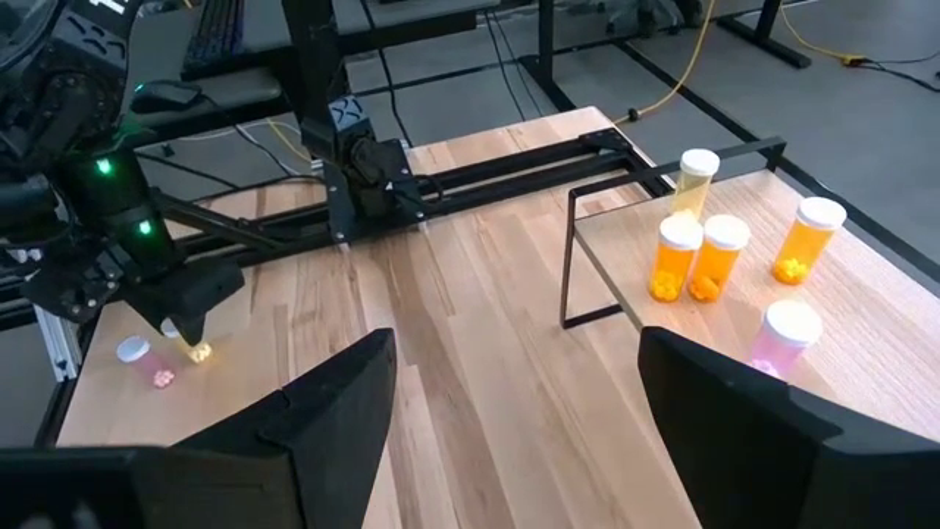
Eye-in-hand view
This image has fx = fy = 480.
To keep a napkin apart from the white cap near (820, 212), which side of the photo, left or right, should it be placed on?

left

Should a rope on the white cap near (820, 212) be pulled leftwards to centre it in the frame?

yes

